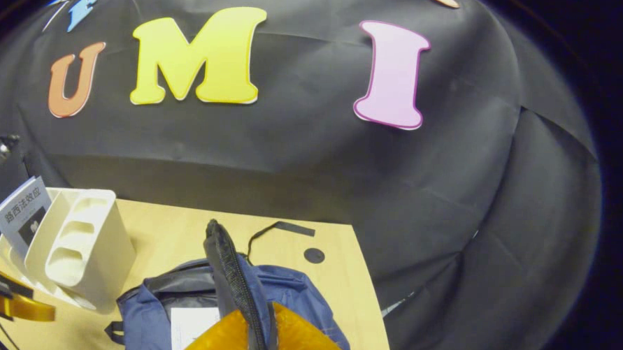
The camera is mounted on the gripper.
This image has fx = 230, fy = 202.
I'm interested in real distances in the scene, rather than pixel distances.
distance from point 353,89 to point 452,256 is roughly 708 mm
The photo places point 294,79 at a depth of 489 mm.
Point 80,252 sits 224 mm from the camera.
When point 206,75 and point 452,256 are compared by distance to the camera, the closer is point 206,75.
Relative to the camera, point 63,216 sits at a depth of 300 mm.
Point 441,323 sits 615 mm from the camera.
The distance between the lens and point 353,89 is 491 mm.
